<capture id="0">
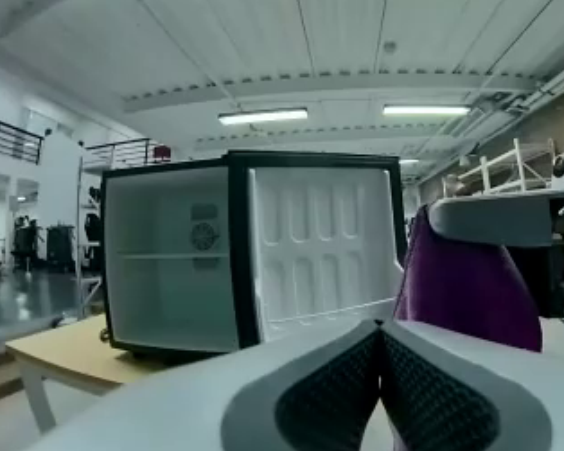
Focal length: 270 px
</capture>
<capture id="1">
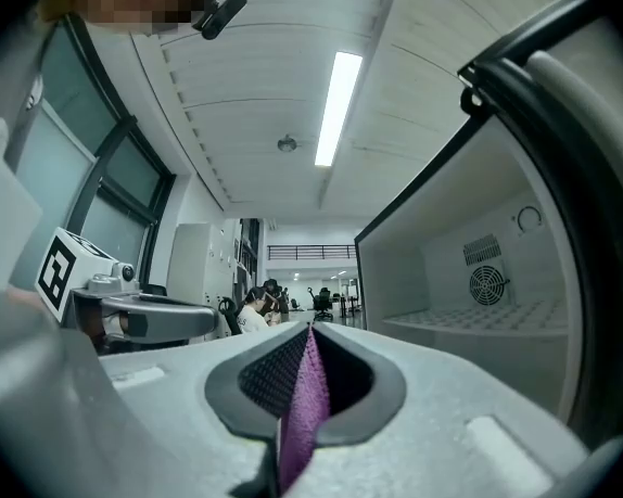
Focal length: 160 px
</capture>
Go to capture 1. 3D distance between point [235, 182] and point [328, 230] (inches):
90.5
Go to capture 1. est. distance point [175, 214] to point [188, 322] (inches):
81.0
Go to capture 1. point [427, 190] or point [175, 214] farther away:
point [175, 214]
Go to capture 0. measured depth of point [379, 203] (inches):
24.2
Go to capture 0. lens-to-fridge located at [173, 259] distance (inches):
34.7
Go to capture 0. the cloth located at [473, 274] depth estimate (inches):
5.2
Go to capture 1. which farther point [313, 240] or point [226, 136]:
point [313, 240]
